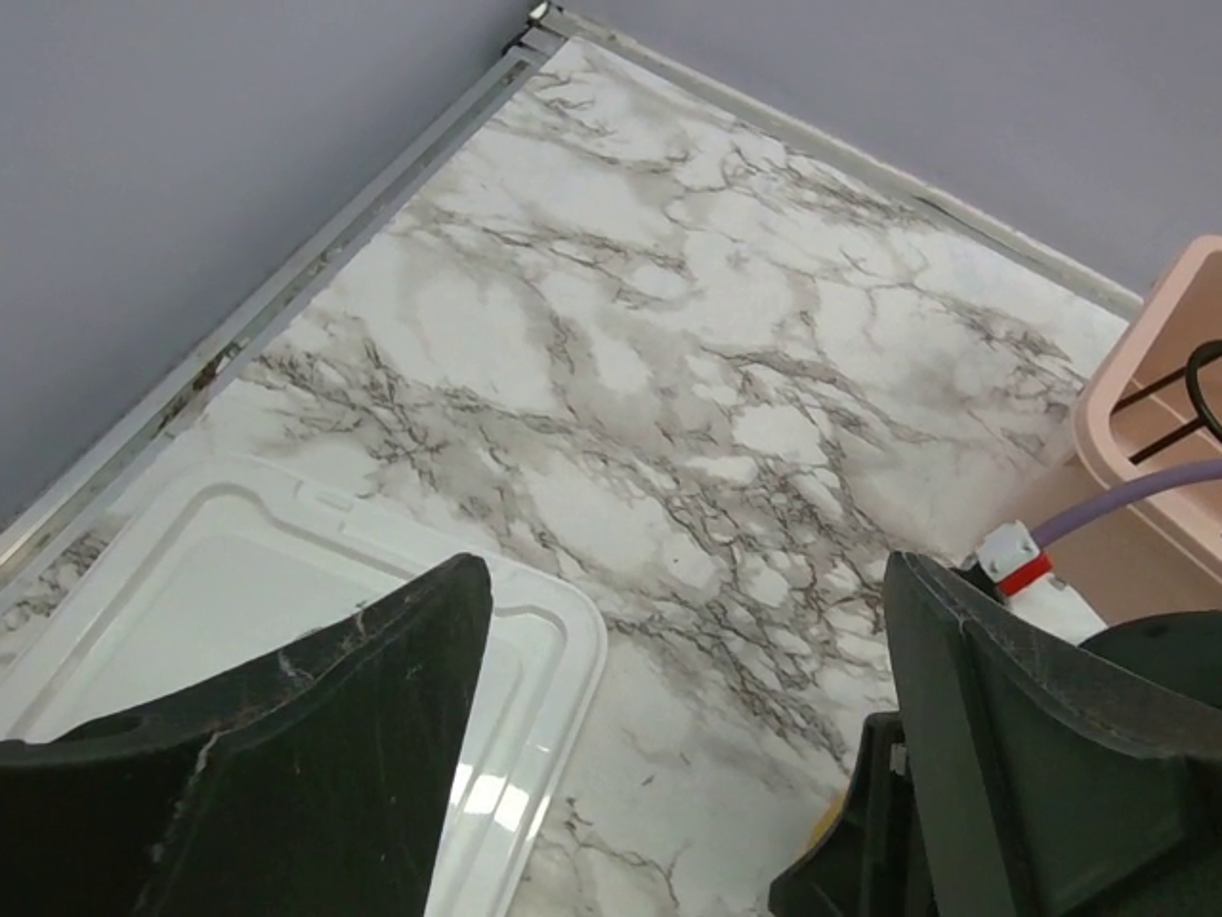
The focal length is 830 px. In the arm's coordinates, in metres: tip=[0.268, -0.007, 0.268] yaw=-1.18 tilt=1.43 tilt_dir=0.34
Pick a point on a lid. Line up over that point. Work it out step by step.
Lid: pixel (254, 554)
Going straight down, the gripper lands at: (546, 805)
Gap right in the image ≈ -0.138 m
Gap up in the image ≈ 0.098 m
Image right, in the arm's axes = (cos(yaw), sin(yaw)) = (cos(-1.18), sin(-1.18)) = (0.381, -0.925)
Image up, in the arm's axes = (-sin(yaw), cos(yaw)) = (0.925, 0.381)
Move = gap right × image right + gap up × image up = -0.138 × (0.381, -0.925) + 0.098 × (0.925, 0.381) = (0.038, 0.165) m
Target = tip + move = (0.268, -0.007) + (0.038, 0.165) = (0.306, 0.158) m
Length of the move = √(0.038² + 0.165²) = 0.169 m
Lined up already (within 0.02 m)? 0.169 ≥ 0.02, so no
